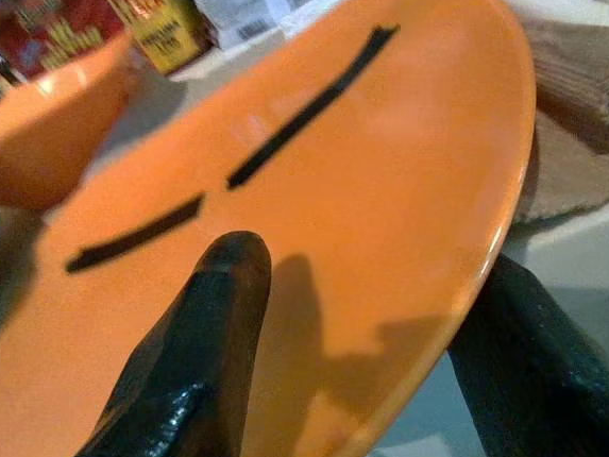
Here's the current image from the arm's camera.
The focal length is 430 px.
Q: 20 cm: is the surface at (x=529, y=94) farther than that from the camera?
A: no
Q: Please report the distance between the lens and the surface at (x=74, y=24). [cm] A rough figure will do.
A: 40 cm
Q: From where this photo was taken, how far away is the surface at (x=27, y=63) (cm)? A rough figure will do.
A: 43 cm
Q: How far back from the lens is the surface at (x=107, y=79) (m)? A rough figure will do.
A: 0.28 m
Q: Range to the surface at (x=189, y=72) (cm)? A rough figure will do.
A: 42 cm
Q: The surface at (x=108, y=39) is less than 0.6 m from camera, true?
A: yes
